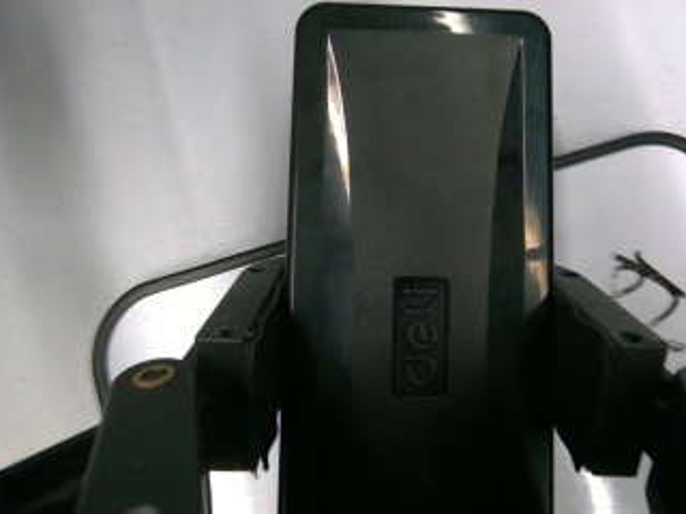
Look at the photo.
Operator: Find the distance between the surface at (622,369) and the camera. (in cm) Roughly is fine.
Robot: 6 cm
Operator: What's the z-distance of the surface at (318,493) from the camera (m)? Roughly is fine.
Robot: 0.07 m
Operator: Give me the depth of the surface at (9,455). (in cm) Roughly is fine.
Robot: 11 cm
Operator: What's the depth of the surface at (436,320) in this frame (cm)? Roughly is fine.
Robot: 8 cm
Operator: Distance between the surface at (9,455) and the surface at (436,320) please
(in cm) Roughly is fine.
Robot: 11 cm
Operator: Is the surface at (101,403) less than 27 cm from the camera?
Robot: Yep
